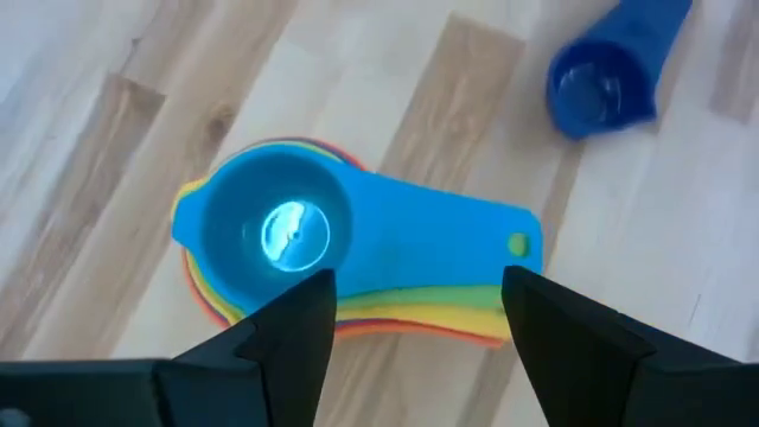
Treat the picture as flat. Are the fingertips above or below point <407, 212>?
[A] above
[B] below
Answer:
B
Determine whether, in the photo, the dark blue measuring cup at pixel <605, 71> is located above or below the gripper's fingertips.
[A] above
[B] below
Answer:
A
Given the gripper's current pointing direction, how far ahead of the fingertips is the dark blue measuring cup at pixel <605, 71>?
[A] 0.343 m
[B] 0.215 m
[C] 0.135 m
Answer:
C
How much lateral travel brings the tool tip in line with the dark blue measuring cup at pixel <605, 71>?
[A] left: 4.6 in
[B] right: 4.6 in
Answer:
B
